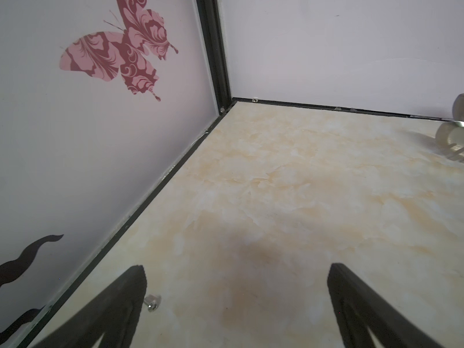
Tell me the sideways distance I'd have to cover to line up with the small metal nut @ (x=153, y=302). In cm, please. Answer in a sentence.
In the left-right direction, the small metal nut @ (x=153, y=302) is displaced from the claw by 7.6 cm to the left.
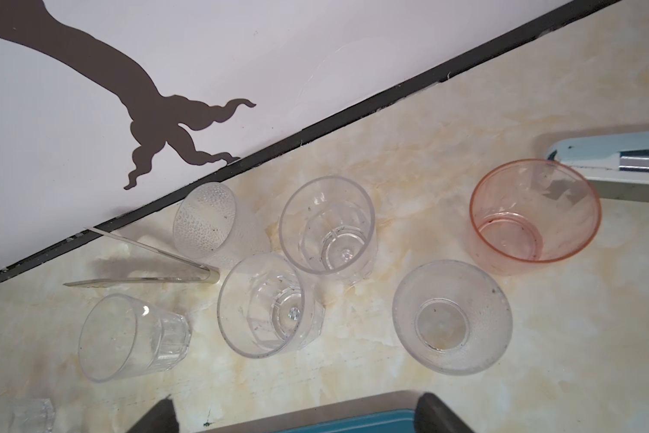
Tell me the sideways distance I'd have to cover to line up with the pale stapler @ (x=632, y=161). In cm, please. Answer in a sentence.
In the left-right direction, the pale stapler @ (x=632, y=161) is displaced from the claw by 26.7 cm to the right.
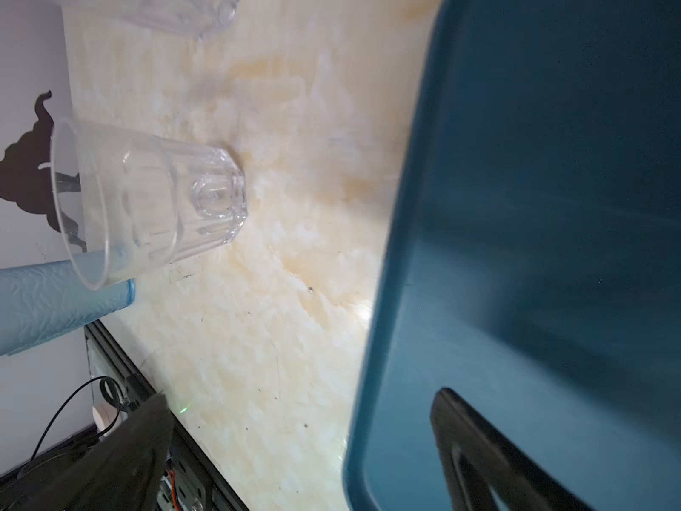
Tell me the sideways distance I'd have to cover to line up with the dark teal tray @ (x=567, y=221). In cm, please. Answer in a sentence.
In the left-right direction, the dark teal tray @ (x=567, y=221) is displaced from the claw by 8.7 cm to the right.
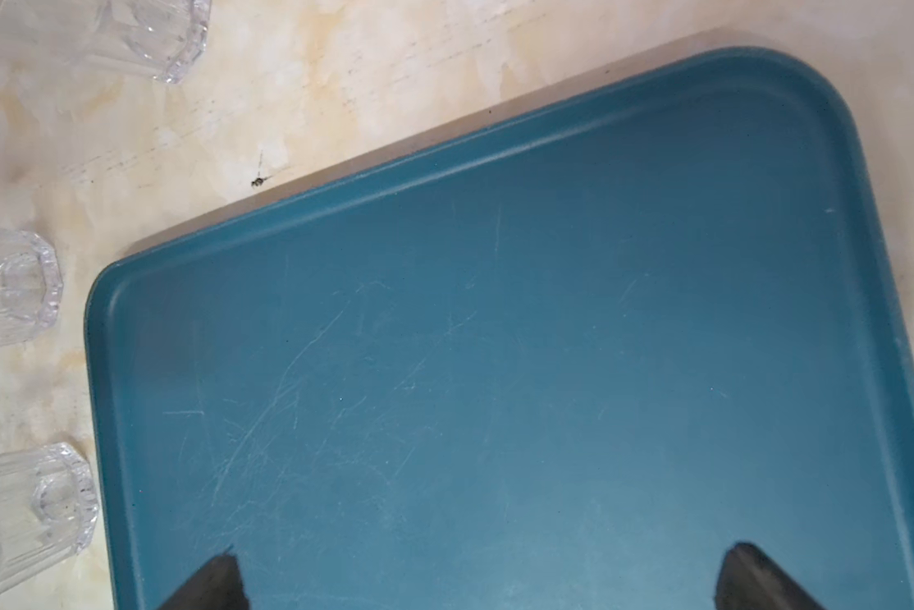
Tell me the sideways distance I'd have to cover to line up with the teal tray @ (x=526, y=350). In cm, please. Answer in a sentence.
In the left-right direction, the teal tray @ (x=526, y=350) is displaced from the claw by 1.4 cm to the right.
